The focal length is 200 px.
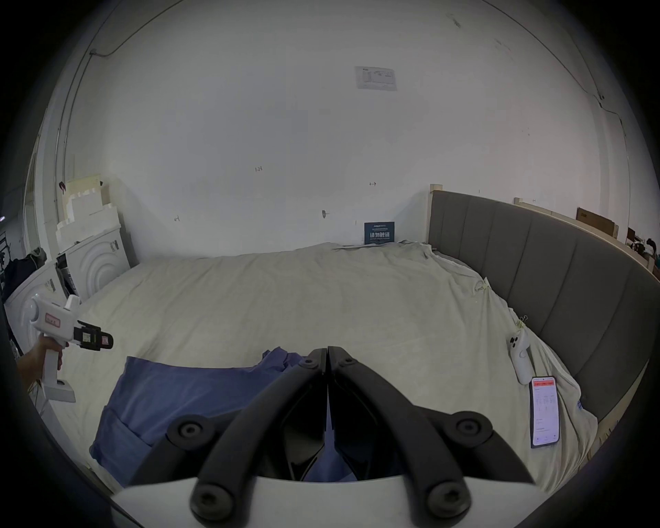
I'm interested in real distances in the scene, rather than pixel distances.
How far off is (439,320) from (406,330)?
97 mm

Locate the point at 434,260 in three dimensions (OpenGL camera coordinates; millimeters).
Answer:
(422, 16, -723)

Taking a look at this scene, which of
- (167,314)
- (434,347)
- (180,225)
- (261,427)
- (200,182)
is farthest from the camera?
(180,225)

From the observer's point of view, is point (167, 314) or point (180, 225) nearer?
point (167, 314)

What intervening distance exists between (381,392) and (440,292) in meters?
0.57

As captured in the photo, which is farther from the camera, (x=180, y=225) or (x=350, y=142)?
(x=180, y=225)

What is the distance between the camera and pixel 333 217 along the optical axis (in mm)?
1045

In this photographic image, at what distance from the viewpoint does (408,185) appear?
97.4cm

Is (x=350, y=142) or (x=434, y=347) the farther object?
(x=350, y=142)

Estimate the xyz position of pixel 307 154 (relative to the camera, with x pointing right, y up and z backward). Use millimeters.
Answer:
(-119, 570, -909)

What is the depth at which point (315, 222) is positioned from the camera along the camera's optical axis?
3.454 feet

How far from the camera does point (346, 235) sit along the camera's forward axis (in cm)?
108.7

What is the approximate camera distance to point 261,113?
803 millimetres

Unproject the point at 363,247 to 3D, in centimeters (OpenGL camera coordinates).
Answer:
(17.4, 8.8, -100.6)

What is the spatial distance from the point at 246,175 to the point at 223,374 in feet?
3.19

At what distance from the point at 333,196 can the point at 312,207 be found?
5.00 inches

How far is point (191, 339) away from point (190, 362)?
3.38 inches

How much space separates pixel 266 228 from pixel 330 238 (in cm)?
37.0

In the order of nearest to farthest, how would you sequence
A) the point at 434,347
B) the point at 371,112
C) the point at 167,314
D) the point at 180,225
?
the point at 434,347 < the point at 167,314 < the point at 371,112 < the point at 180,225

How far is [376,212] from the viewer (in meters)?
1.04

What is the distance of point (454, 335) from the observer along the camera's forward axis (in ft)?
1.25

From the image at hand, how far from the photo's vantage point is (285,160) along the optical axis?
0.92 metres

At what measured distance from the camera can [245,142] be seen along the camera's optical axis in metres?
0.86
